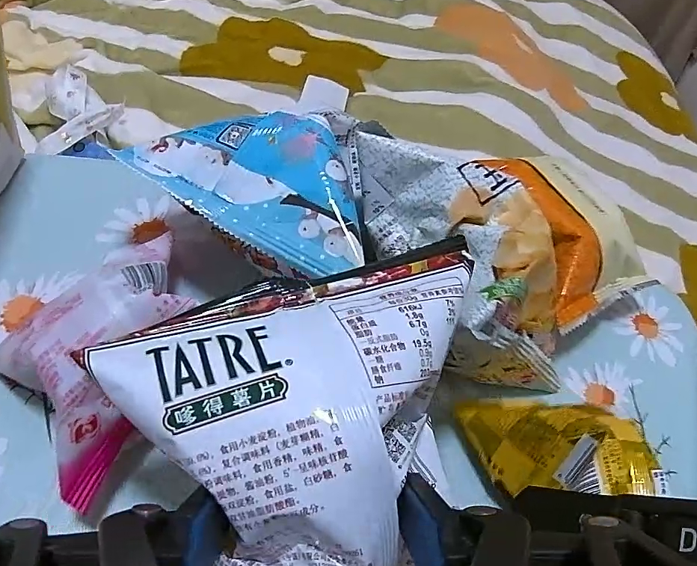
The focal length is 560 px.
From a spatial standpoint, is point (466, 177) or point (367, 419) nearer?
point (367, 419)

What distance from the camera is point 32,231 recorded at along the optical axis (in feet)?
0.817

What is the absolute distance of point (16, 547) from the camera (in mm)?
77

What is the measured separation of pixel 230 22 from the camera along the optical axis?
785 millimetres

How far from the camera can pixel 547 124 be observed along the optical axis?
2.420ft

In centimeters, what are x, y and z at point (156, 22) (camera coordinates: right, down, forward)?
(-28.2, -40.8, 75.0)

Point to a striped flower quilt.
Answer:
(323,31)

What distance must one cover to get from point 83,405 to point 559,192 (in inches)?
9.57

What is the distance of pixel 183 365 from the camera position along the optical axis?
0.416ft

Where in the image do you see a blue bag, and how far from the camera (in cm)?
(278, 195), 21.3 cm

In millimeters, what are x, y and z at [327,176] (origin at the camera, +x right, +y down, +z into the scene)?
(-8, -42, 214)

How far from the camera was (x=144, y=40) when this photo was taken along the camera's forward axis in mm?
713

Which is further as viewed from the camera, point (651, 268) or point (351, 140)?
point (651, 268)

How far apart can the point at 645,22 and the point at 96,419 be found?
1.594 meters

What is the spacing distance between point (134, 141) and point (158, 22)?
1.097 ft

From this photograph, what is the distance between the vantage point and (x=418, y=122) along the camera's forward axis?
0.664 metres

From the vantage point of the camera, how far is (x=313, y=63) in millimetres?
731

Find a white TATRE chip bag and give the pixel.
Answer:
(293, 397)

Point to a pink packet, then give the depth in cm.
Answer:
(78, 392), 15.7 cm

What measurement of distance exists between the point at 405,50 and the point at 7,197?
670mm
